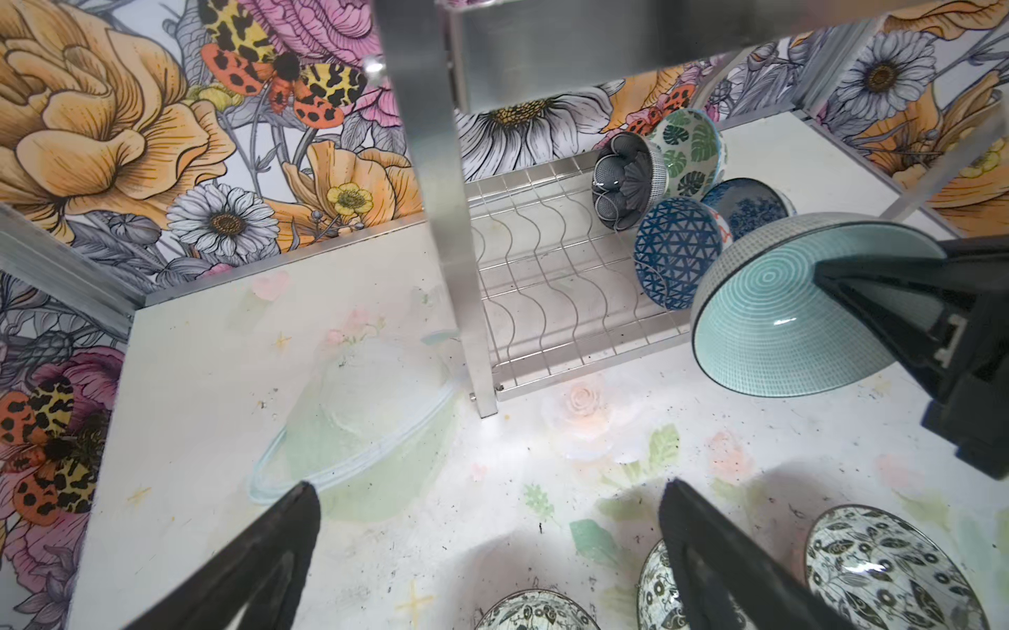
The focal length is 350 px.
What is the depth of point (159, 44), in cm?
33.7
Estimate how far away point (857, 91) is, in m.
0.610
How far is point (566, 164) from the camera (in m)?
0.522
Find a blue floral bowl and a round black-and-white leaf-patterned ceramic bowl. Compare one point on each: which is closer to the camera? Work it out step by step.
Blue floral bowl: pixel (678, 243), depth ≈ 38.9 cm
Round black-and-white leaf-patterned ceramic bowl: pixel (881, 574), depth ≈ 29.9 cm
Comparison: 29.9 < 38.9
Answer: round black-and-white leaf-patterned ceramic bowl
